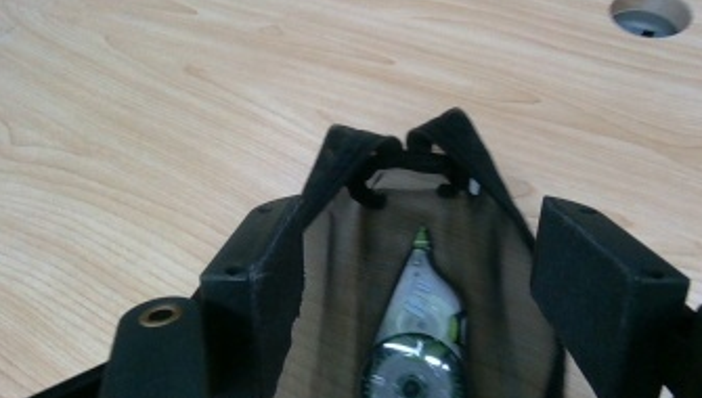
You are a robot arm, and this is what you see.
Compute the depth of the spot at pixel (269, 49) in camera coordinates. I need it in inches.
13.3
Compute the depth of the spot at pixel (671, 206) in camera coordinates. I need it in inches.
8.8
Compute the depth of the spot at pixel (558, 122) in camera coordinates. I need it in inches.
10.3
